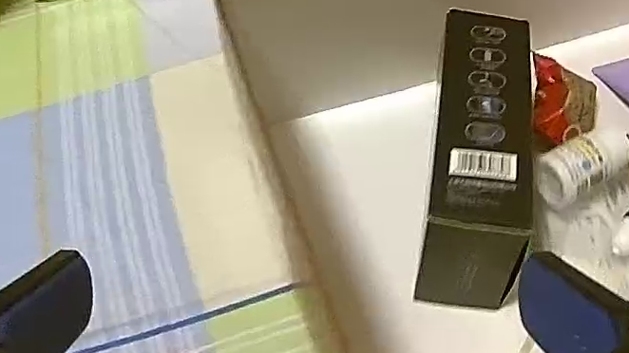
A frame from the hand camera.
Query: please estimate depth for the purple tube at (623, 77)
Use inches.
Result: 16.5 inches
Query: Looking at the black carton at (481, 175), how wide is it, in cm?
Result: 4.3 centimetres
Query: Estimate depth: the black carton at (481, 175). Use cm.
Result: 29.0 centimetres
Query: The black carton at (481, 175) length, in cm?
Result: 14.5 centimetres
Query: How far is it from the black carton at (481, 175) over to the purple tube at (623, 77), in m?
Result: 0.187 metres
